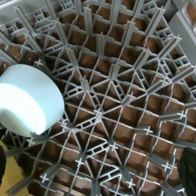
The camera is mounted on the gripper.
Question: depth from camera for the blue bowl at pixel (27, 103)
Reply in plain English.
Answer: Maybe 24.0 centimetres.

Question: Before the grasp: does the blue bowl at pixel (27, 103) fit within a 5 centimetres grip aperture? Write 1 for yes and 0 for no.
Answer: 0

